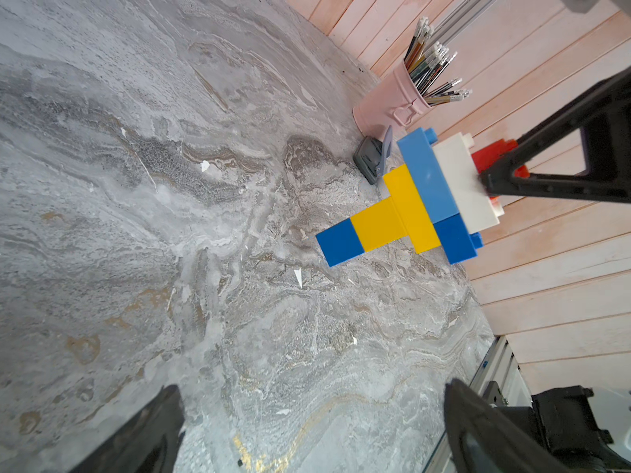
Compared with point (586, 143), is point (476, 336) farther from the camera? yes
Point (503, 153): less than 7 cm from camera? no
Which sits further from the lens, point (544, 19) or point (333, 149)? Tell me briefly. It's point (544, 19).
